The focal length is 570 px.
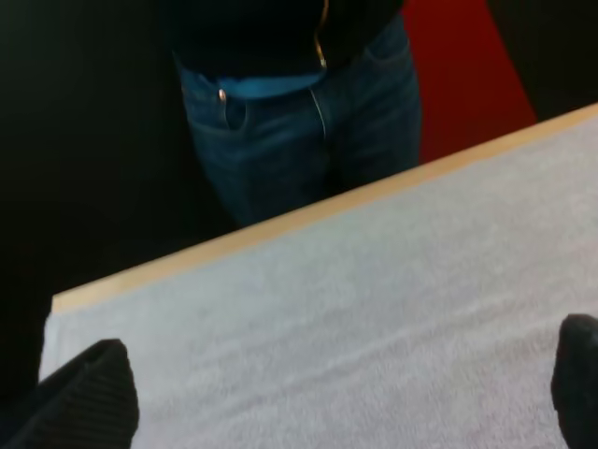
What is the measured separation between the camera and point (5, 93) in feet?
2.592

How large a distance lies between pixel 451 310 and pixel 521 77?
72.0 cm

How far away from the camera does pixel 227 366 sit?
0.541m

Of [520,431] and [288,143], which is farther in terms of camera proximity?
[288,143]

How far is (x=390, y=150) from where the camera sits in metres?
0.830

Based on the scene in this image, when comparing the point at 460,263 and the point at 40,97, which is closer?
the point at 460,263

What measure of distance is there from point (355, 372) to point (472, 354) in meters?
0.101

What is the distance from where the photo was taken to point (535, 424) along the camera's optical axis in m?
0.427

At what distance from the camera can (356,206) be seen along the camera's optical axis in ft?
2.250

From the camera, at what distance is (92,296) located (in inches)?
27.38

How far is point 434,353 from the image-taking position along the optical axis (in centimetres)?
49.7

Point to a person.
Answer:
(300, 141)

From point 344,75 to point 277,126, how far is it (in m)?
0.110

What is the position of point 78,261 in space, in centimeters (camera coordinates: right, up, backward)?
(-38.4, -4.4, -94.4)

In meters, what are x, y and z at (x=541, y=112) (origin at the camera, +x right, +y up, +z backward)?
(0.457, 0.242, -1.139)

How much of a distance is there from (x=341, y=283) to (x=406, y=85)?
0.352 metres

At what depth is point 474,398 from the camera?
45.6 cm

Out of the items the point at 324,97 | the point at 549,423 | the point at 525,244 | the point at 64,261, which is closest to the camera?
the point at 549,423
